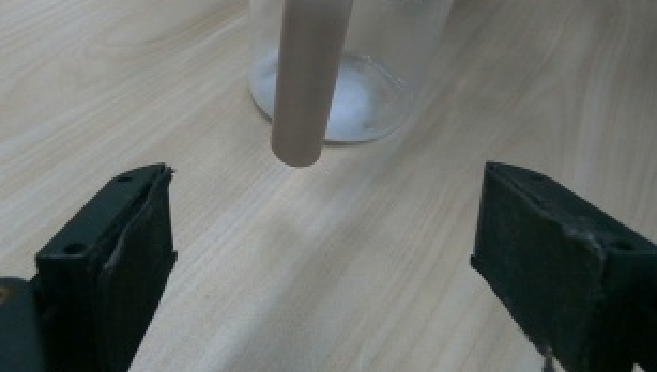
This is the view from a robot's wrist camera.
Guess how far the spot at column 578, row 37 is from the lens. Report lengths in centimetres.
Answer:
28.5
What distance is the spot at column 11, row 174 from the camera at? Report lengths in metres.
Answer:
0.163
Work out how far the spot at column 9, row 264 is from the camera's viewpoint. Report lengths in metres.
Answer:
0.142
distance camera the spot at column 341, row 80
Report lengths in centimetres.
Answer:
17.0
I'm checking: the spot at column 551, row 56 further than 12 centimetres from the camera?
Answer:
Yep
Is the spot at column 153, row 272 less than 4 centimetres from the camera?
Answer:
Nope
